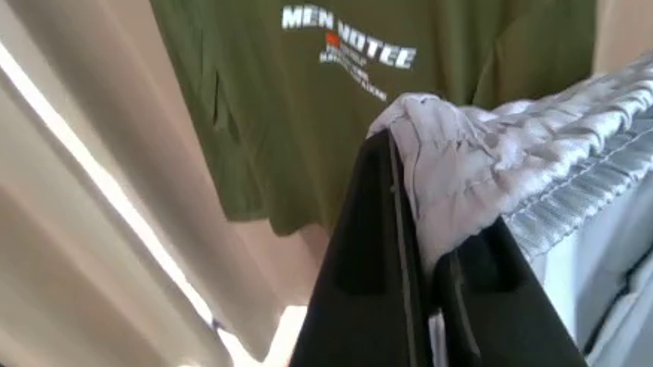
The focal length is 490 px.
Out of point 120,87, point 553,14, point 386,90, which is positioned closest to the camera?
point 553,14

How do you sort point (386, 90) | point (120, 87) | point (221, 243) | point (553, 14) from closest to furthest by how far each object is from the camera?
point (553, 14) < point (386, 90) < point (120, 87) < point (221, 243)

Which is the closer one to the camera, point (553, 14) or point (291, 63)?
point (553, 14)

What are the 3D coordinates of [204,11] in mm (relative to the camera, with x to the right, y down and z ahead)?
(-126, -180, 517)

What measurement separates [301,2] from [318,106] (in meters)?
0.120

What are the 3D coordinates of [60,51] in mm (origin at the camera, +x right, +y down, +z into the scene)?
(-285, -143, 548)

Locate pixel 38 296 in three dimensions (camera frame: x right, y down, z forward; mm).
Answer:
(-436, 170, 789)

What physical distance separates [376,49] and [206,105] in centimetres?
25.5

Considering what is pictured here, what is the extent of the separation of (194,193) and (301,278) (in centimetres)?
32.3

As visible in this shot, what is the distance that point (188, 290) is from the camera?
876 millimetres

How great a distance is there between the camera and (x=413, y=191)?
0.104 meters

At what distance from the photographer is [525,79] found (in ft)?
1.278

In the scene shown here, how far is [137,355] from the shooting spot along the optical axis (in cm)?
99.7

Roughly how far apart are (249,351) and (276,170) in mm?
522

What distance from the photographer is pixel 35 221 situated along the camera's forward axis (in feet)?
2.405

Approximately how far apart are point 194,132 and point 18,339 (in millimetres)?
421

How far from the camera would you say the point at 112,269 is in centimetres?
80.7

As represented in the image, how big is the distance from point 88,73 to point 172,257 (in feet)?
1.070

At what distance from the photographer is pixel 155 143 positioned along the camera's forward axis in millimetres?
697

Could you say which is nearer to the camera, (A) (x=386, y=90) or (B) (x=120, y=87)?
(A) (x=386, y=90)

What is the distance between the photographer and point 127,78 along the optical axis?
2.108 feet

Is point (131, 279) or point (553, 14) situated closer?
point (553, 14)

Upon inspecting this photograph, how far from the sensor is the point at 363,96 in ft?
1.669
